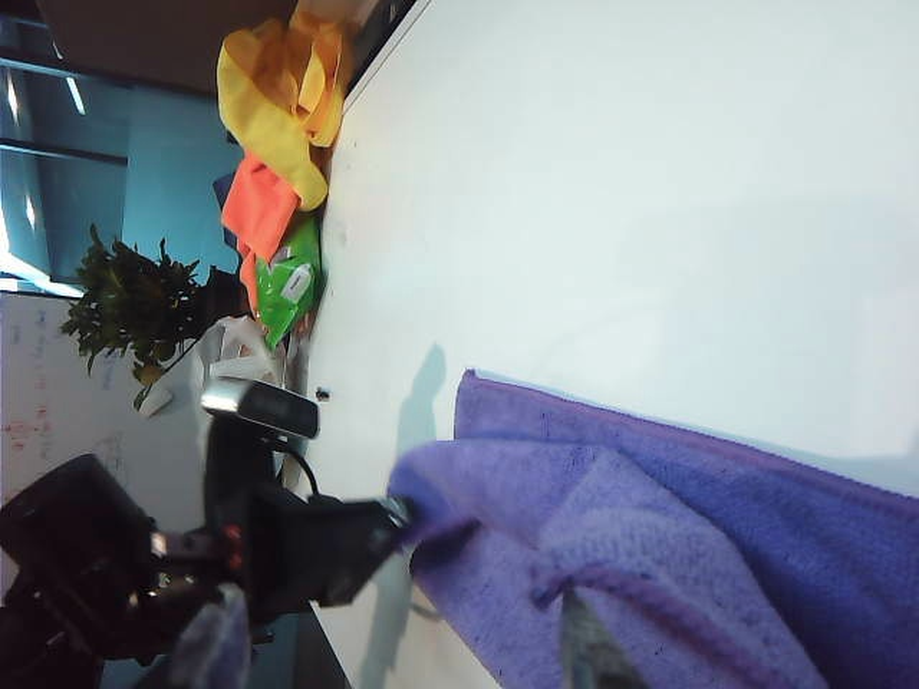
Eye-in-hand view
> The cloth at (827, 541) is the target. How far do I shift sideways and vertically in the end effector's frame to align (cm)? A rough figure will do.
Right by 10cm / down by 4cm
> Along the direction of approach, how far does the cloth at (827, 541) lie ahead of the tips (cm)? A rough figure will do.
5cm
